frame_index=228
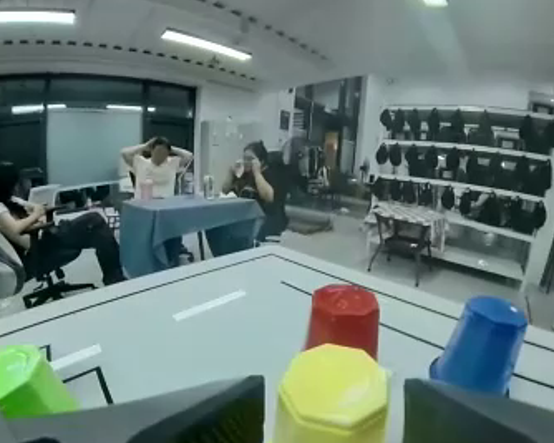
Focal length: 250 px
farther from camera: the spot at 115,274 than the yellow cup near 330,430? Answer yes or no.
yes
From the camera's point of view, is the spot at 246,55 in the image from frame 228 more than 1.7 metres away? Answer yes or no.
yes
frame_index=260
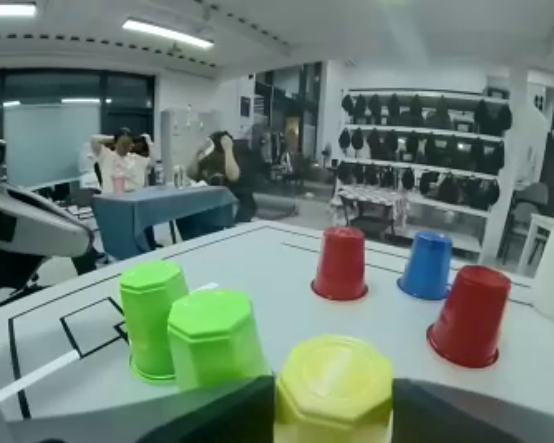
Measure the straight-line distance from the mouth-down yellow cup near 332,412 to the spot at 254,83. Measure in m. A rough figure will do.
about 5.8 metres
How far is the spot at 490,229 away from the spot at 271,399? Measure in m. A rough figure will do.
about 3.4 metres
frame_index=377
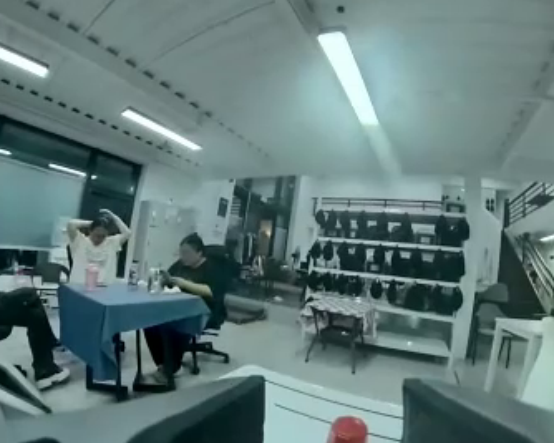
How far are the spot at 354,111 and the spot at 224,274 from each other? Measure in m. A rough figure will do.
about 2.4 metres
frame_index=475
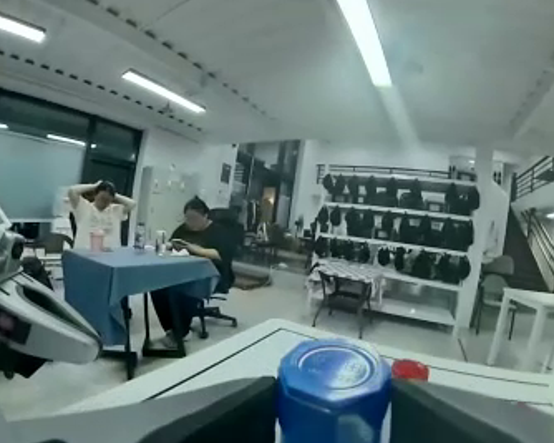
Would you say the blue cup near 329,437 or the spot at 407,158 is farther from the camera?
the spot at 407,158
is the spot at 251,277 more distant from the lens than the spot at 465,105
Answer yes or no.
yes
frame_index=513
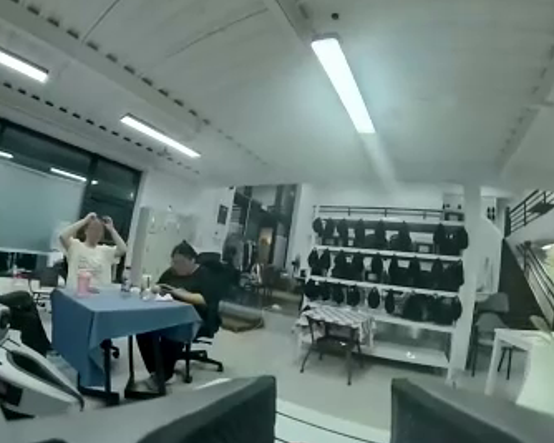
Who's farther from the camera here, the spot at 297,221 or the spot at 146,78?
the spot at 297,221
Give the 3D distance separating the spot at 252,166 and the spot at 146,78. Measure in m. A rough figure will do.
about 2.5 metres
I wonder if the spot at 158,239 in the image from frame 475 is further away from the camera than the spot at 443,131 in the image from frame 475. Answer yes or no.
no
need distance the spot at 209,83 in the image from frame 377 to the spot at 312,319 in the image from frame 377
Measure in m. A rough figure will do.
about 3.0 metres
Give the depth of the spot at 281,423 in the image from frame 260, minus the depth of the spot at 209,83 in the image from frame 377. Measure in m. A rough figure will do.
-2.7 metres
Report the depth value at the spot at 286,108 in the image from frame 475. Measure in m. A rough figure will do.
about 3.9 metres
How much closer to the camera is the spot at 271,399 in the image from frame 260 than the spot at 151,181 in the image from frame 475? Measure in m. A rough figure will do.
4.3 metres
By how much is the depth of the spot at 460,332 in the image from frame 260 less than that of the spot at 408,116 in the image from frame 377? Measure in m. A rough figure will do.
2.5 metres
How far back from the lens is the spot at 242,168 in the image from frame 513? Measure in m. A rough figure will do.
about 5.0 metres
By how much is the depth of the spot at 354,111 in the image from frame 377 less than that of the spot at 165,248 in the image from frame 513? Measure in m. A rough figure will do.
1.8 metres
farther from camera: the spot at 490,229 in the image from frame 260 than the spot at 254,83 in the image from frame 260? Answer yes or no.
no
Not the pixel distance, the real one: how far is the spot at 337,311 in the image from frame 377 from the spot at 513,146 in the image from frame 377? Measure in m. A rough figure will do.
about 2.8 metres
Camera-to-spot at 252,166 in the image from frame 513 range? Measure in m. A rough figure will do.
about 4.9 metres
